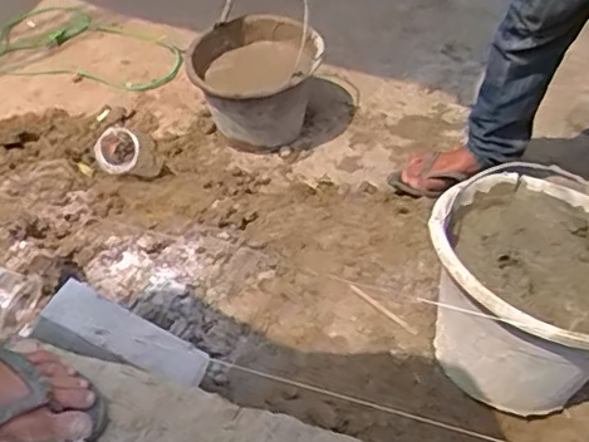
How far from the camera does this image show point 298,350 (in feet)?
3.119

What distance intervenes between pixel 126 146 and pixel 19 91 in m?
0.473

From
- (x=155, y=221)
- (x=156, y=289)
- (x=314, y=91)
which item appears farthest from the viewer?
(x=314, y=91)

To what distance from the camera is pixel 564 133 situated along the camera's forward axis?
1.574 meters

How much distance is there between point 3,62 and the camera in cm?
178.5

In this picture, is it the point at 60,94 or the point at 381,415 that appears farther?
the point at 60,94

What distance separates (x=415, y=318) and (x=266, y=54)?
0.751 meters

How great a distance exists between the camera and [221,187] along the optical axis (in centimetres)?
141.5

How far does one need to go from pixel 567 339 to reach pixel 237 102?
85.6 cm

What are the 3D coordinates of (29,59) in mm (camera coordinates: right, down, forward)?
(-654, -399, 1768)

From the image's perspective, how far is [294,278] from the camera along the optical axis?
106.0 cm

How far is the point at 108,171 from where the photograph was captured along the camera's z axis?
1390 millimetres

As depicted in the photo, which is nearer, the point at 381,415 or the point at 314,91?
the point at 381,415

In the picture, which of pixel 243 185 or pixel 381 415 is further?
pixel 243 185

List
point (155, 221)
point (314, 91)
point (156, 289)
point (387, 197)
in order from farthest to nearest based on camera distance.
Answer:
point (314, 91) → point (387, 197) → point (155, 221) → point (156, 289)

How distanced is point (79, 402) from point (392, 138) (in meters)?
1.008

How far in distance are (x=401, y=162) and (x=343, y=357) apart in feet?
2.231

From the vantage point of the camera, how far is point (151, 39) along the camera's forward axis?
179.2cm

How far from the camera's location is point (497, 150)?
133.1cm

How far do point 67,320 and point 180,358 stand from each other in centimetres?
13.4

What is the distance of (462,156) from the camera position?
1.393m

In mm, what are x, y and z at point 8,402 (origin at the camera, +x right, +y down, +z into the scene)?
(-263, 167, 660)

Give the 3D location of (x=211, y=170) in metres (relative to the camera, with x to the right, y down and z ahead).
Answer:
(-0.176, -0.108, 1.501)
